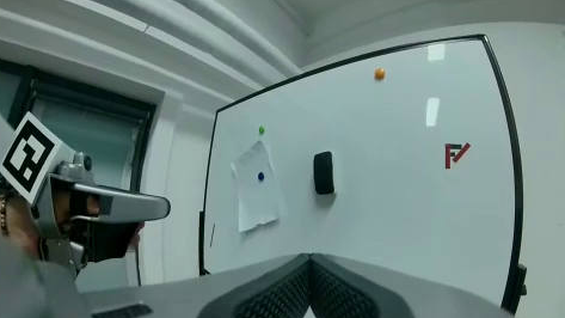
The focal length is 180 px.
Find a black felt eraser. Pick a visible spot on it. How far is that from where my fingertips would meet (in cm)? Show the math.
Where the fingertips would meet: at (297, 247), depth ≈ 10.7 cm
Black felt eraser: at (324, 160), depth ≈ 47.7 cm
Forward = object depth − fingertip depth = 47.7 − 10.7 = 37.0 cm
Right of the fingertips ≈ 4.8 cm
Down from the fingertips ≈ -5.8 cm
Straight-line distance = √(forward² + right² + down²) = √(37.0² + 4.8² + (-5.8)²) = 37.8 cm
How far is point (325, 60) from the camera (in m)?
1.657
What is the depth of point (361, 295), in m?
0.064
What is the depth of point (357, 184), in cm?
45.5
